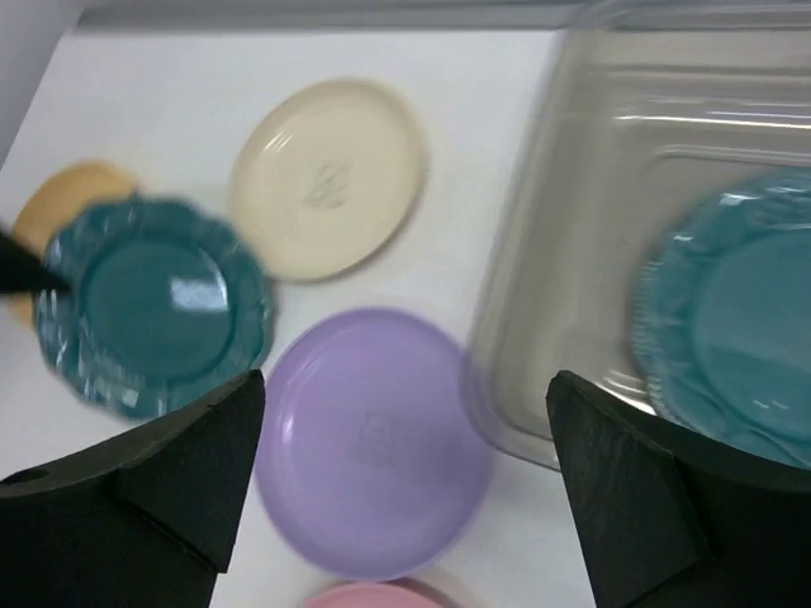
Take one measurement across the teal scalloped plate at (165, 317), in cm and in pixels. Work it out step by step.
Real size ≈ 19.4 cm
Edge pixels: (44, 356), (245, 248)
Size in pixels = √((245 - 44)² + (356 - 248)²) = 228 px
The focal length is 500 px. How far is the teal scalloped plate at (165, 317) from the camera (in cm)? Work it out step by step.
Depth = focal length × real size / size in pixels = 500 × 19.4 / 228 = 42.5 cm
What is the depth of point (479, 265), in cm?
39.7
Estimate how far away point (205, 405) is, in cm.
11.2
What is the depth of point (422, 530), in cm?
35.5
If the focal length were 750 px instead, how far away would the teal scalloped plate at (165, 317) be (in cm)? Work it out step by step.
Depth = focal length × real size / size in pixels = 750 × 19.4 / 228 = 63.8 cm
